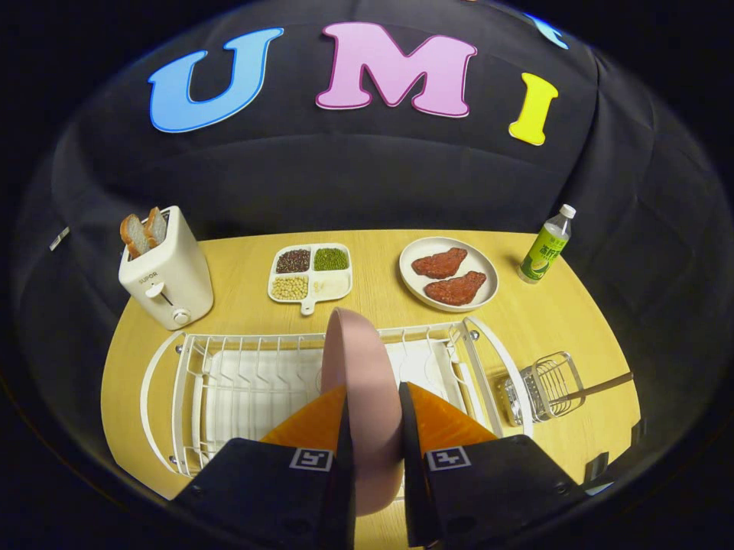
Guess how far the table located at (x=558, y=321) is from the lens. (Unit: centimeters) Answer in JSON.

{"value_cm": 39.8}

In this photo, does the spot at (x=307, y=131) lie less than 100 cm from the point the shot was taken from? Answer in JSON.

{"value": true}

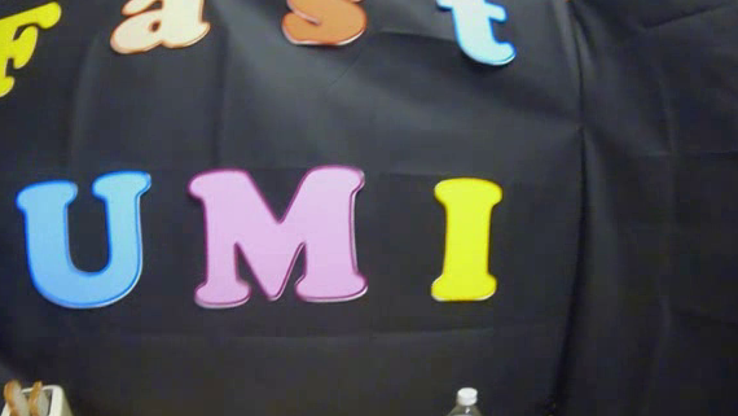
Guess how far the spot at (x=698, y=359) is from the lens. (Unit: centimeters) Answer in JSON.

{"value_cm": 63.4}

In this photo, does the spot at (x=600, y=397) lie less than 60 cm from the point the shot was taken from? Answer in JSON.

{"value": false}

